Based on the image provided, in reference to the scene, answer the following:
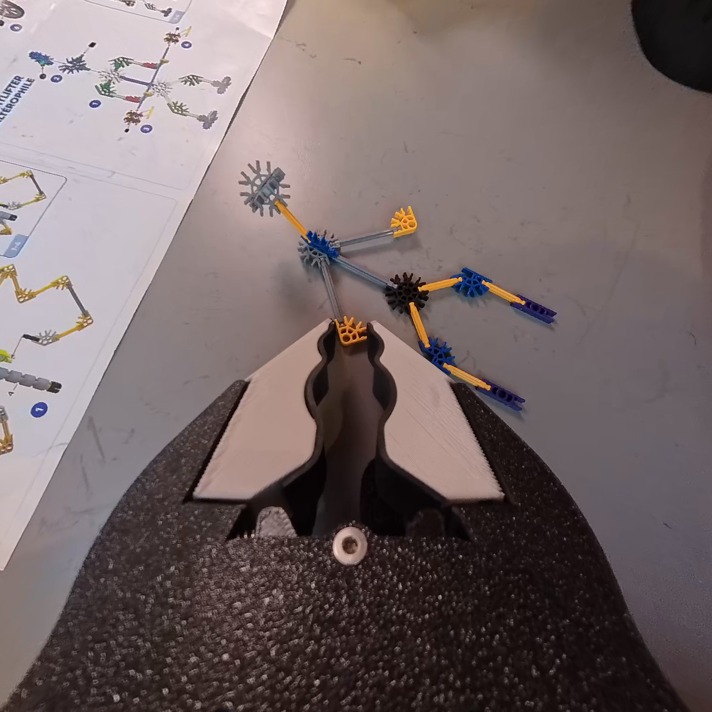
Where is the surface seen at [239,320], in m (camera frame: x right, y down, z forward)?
(-0.060, -0.018, 0.154)

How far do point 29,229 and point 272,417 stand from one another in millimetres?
190

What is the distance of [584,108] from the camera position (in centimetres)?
20.7

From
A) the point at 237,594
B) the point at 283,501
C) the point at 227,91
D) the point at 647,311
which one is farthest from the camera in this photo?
the point at 227,91

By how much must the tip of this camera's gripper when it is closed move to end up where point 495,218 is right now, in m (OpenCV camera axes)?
(0.084, -0.068, 0.026)

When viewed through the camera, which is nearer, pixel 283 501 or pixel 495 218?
pixel 283 501

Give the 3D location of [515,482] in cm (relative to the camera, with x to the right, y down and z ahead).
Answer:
(3.6, 2.8, 6.7)

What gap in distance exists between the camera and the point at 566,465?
14.3 cm

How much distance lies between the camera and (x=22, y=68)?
0.616 ft

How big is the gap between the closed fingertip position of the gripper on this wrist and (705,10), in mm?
339

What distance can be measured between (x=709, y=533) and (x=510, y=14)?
35.9cm

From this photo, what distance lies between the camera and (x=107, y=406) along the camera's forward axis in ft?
0.454

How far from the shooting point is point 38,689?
40 millimetres

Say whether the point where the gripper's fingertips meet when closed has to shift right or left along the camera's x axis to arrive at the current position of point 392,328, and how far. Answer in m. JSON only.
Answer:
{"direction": "right", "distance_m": 0.019}

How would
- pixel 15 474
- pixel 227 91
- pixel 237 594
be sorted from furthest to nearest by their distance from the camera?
1. pixel 227 91
2. pixel 15 474
3. pixel 237 594

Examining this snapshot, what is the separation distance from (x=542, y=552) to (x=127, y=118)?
28.2cm

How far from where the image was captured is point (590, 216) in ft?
0.601

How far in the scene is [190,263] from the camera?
16.1 cm

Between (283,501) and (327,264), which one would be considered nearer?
(283,501)

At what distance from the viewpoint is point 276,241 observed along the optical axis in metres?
0.167

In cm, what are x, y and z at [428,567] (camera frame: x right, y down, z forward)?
(1.2, 3.5, 4.9)

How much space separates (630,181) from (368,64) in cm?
19.2

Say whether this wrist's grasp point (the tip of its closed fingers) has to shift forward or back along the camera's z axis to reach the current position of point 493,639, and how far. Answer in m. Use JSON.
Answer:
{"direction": "back", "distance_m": 0.111}

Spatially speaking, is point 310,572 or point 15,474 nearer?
point 310,572

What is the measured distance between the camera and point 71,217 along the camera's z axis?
6.41 inches

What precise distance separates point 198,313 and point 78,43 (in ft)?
0.704

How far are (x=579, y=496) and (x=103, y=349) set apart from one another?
0.779 ft
